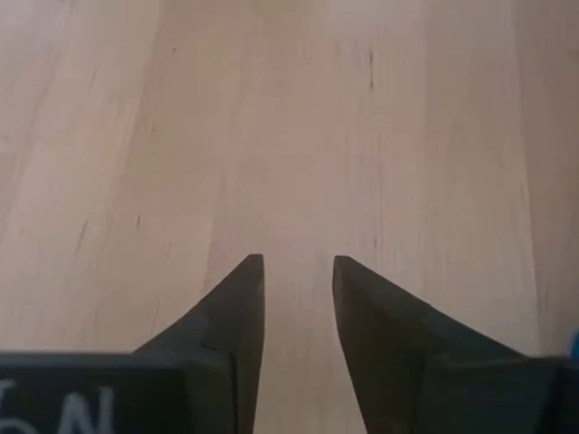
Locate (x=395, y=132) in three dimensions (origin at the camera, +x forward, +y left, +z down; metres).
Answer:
(0.195, -0.051, -0.041)

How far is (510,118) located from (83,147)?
0.687ft

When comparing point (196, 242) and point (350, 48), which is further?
point (350, 48)

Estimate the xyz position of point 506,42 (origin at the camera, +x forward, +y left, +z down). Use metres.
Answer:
(0.216, -0.114, -0.092)

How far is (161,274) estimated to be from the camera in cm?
16.5

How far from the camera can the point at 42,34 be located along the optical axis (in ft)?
0.645

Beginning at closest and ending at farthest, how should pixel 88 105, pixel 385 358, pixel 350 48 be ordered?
pixel 385 358, pixel 88 105, pixel 350 48

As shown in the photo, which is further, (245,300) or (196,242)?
(196,242)

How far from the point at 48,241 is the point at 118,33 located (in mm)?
116

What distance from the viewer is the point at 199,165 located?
182mm

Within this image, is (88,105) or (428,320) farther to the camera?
(88,105)

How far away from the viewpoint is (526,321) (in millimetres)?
173

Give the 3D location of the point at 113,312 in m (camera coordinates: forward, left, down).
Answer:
(0.159, 0.074, 0.040)

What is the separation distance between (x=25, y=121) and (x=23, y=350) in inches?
4.28

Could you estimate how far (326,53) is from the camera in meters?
0.205

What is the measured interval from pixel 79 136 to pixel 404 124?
159mm

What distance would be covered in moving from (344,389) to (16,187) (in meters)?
0.171

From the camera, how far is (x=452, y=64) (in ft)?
0.687

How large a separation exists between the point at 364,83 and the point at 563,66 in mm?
105

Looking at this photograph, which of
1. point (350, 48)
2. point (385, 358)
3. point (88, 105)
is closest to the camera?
point (385, 358)

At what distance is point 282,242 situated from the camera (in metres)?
0.174

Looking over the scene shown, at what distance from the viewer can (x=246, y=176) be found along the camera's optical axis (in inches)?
7.16

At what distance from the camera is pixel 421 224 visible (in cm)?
18.2
